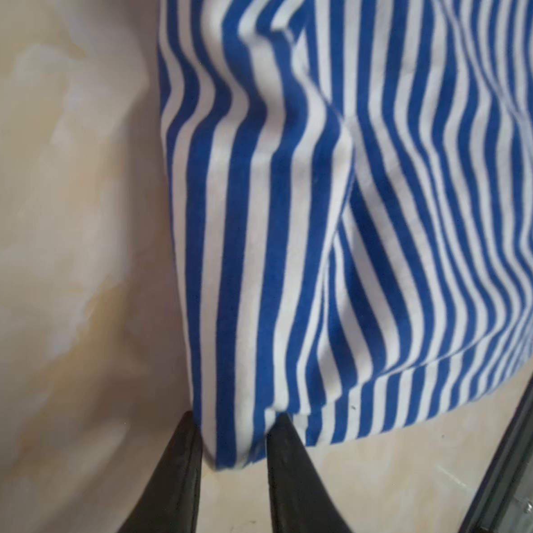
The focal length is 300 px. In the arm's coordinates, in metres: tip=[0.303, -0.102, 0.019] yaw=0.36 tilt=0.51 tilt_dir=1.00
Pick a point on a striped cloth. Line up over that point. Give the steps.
Striped cloth: pixel (378, 133)
Where the gripper would land: (226, 436)
Offset right in the image ≈ 0.053 m
Offset up in the image ≈ 0.088 m
Image right, in the arm's axes = (cos(yaw), sin(yaw)) = (cos(0.36), sin(0.36)) = (0.936, 0.352)
Image up, in the arm's axes = (-sin(yaw), cos(yaw)) = (-0.352, 0.936)
Move = offset right × image right + offset up × image up = 0.053 × (0.936, 0.352) + 0.088 × (-0.352, 0.936) = (0.019, 0.101) m
Target = tip + move = (0.303, -0.102) + (0.019, 0.101) = (0.322, -0.001) m
Length of the move = √(0.019² + 0.101²) = 0.103 m
Lined up before the move (within 0.02 m)? 0.103 ≥ 0.02, so no
